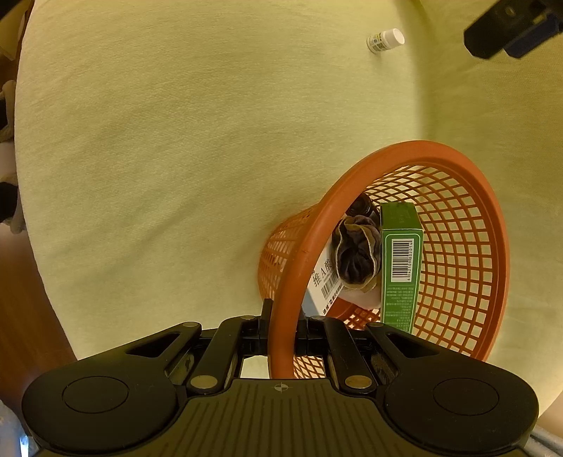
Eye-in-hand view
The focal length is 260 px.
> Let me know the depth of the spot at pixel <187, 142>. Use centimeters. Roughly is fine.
19 cm
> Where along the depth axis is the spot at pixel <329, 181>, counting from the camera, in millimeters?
283 mm
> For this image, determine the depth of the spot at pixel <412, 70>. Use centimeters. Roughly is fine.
34 cm
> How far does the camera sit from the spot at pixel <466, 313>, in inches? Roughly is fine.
7 in
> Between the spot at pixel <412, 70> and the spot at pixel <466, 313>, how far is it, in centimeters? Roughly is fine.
41 cm
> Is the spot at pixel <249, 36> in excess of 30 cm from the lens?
no
